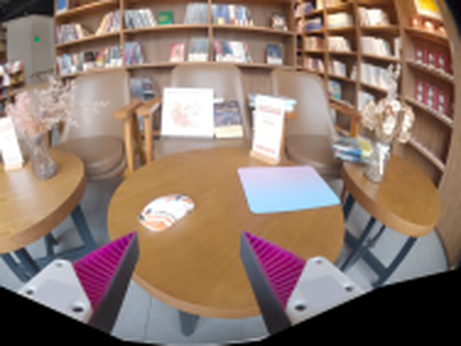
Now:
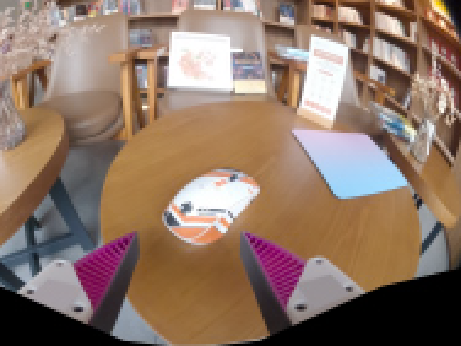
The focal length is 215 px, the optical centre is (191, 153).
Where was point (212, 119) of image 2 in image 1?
[182, 163]
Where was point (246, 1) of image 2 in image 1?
[235, 46]
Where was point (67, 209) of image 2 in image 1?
[83, 228]
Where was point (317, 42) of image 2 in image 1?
[261, 99]
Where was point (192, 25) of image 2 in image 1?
[182, 80]
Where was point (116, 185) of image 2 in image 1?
[117, 203]
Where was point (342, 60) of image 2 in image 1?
[279, 111]
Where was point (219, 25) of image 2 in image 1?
[204, 79]
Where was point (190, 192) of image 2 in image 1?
[152, 205]
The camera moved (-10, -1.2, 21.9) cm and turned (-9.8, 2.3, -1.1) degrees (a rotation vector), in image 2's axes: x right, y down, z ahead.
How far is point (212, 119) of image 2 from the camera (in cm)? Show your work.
Match in image 1: (182, 163)
Lens distortion: small
With the camera's turn undone = (182, 163) rotated by (9.8, -2.3, 1.1) degrees = (173, 126)
Disparity in x = 173 - 212 = -39 px
Pixels from centre = 173 - 191 = -18 px
Depth = (focal length * move right - pixels from centre * move ahead) / disparity = (215 * (-10) - (-18) * 21.9) / (-39) = (-2150 - (-394.2)) / (-39) = -1755.8 / (-39) = 45.0 cm
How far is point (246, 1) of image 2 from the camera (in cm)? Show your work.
Match in image 1: (235, 46)
Lens distortion: too large to triangulate
Depth by eye: about 144.9 cm
